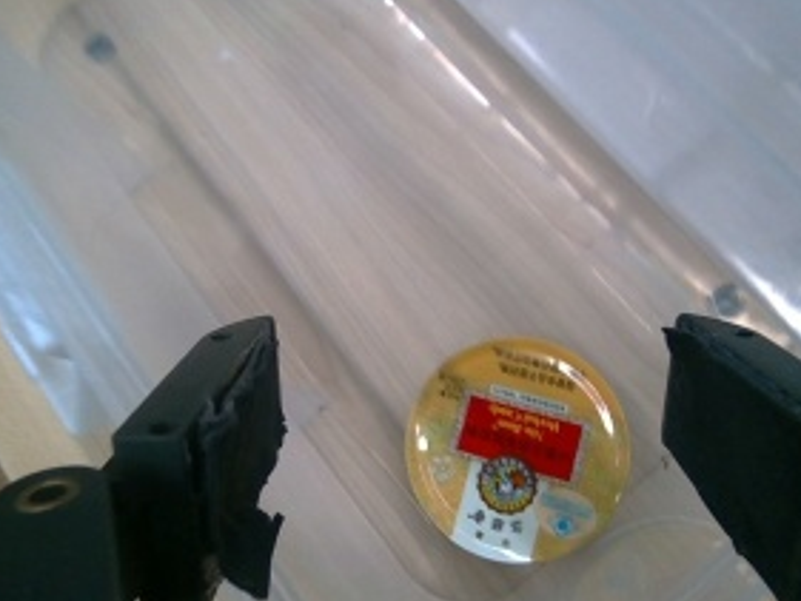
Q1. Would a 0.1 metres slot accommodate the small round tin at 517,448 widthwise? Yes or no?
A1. Yes

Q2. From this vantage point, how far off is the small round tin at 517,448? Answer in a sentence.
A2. From where the picture was taken, the small round tin at 517,448 is about 7.5 inches away.

